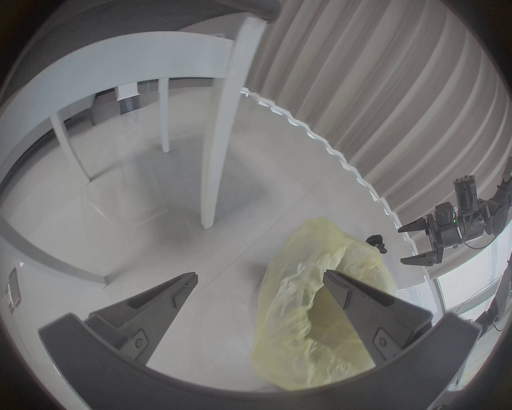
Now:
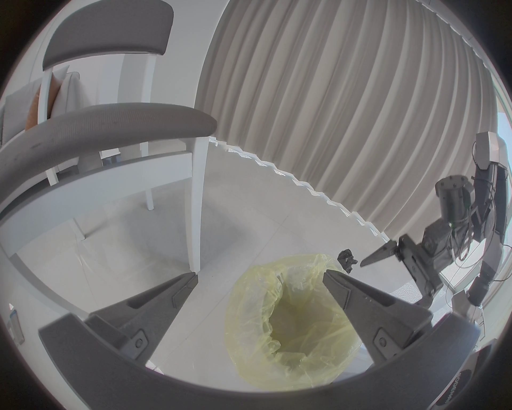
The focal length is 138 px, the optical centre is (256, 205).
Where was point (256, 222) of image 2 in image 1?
[283, 182]
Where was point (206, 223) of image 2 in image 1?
[227, 173]
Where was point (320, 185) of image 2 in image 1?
[353, 159]
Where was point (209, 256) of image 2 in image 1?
[225, 211]
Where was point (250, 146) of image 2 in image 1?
[284, 101]
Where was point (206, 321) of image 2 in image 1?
[210, 286]
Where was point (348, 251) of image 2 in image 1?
[379, 236]
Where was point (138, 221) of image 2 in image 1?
[149, 164]
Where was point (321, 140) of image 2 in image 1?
[366, 110]
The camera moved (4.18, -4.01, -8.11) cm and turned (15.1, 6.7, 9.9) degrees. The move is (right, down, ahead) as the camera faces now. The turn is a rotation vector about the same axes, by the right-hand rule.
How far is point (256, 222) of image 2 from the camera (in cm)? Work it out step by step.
In image 1: (283, 182)
Lens distortion: small
With the camera's turn undone = (283, 182) rotated by (-15.1, -6.7, -9.9) degrees = (265, 216)
Disparity in x = 265 - 256 = 9 px, too small to triangulate
Depth by eye: about 71.2 cm
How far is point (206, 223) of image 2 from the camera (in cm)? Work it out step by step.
In image 1: (227, 173)
Lens distortion: small
With the camera's turn undone = (227, 173) rotated by (-15.1, -6.7, -9.9) degrees = (208, 216)
Disparity in y = 216 - 223 = -7 px, too small to triangulate
Depth by eye: about 60.7 cm
